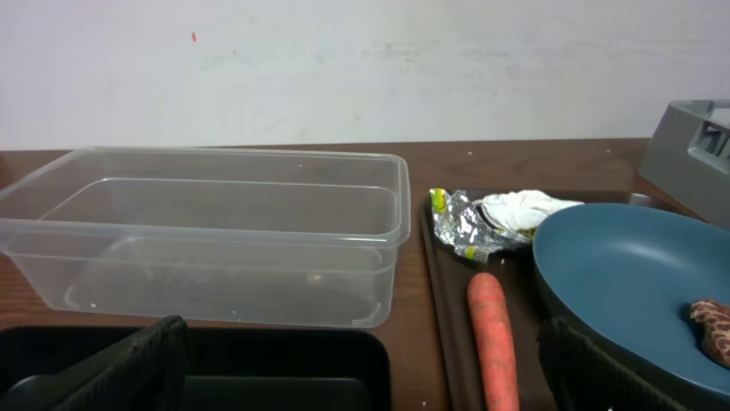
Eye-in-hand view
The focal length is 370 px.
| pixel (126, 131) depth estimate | 58.9 cm |
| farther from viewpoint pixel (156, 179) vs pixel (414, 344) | pixel (156, 179) |
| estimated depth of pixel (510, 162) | 55.8 cm |
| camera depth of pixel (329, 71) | 55.5 cm |
